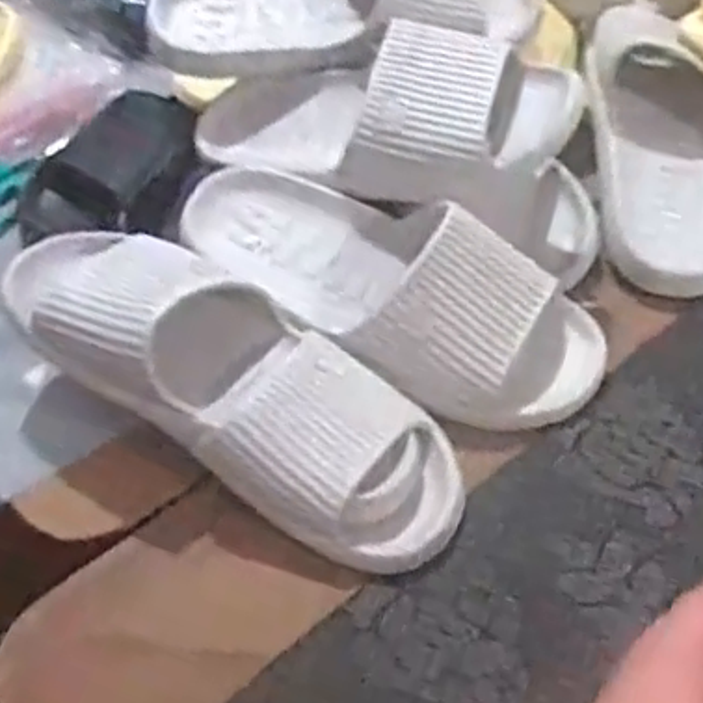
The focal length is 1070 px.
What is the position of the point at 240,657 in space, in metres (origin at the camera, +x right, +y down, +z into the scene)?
(-0.055, 0.153, 0.539)

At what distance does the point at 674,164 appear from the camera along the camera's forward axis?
2.488ft

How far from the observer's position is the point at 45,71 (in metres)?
0.89

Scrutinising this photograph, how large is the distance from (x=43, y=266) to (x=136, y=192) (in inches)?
6.47

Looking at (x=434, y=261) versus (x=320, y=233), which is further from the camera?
(x=320, y=233)

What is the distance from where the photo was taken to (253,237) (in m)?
0.68

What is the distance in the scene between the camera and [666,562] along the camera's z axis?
1.879ft

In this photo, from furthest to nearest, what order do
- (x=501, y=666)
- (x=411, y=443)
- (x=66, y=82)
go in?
(x=66, y=82) > (x=411, y=443) > (x=501, y=666)

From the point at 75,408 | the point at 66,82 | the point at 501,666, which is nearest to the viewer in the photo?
the point at 501,666

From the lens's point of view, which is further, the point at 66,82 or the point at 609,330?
the point at 66,82

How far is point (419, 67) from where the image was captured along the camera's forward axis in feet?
2.15

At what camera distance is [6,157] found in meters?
0.82

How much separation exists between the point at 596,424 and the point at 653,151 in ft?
0.79

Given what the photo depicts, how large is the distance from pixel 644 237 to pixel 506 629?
12.55 inches

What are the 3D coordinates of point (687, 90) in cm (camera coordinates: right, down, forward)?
(27.1, -21.1, 84.7)

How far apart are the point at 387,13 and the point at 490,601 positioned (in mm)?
378

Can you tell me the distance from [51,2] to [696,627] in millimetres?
758

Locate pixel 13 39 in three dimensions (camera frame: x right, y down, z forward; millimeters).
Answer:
(-275, -255, 904)

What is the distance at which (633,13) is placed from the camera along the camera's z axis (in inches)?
31.80

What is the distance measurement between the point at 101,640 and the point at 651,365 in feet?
1.20

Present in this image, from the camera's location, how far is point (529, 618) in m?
0.55

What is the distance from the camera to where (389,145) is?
650 mm
